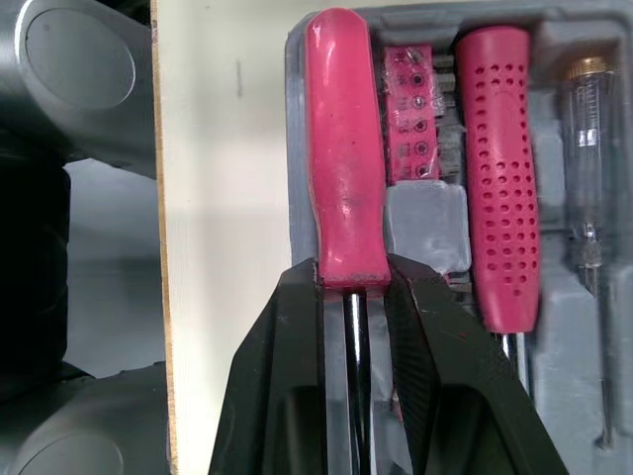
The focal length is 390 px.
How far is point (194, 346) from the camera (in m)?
0.175
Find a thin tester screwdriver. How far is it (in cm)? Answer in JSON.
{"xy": [588, 198], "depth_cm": 12.4}
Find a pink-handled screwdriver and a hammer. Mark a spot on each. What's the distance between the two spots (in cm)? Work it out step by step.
Pink-handled screwdriver: pixel (345, 148), depth ≈ 9.4 cm
Hammer: pixel (499, 168), depth ≈ 12.0 cm
Difference across the image ≈ 5.0 cm
Depth difference = 12.0 - 9.4 = 2.6 cm
Total distance = sqrt(difference across the image^2 + depth difference^2) = sqrt(5.0^2 + 2.6^2) = 5.6 cm
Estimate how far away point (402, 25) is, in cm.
11.8
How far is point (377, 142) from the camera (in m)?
0.097
